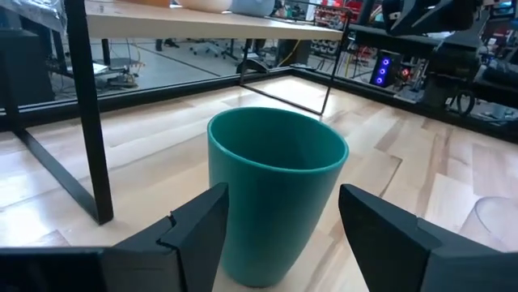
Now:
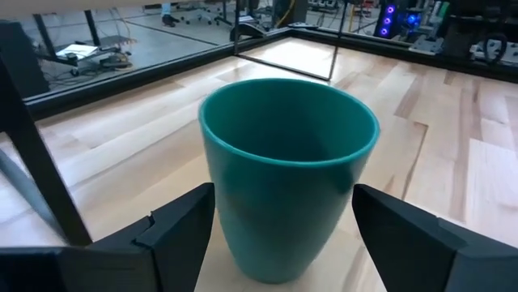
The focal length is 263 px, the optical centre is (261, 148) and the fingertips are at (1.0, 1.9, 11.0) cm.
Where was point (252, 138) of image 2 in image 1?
[250, 150]
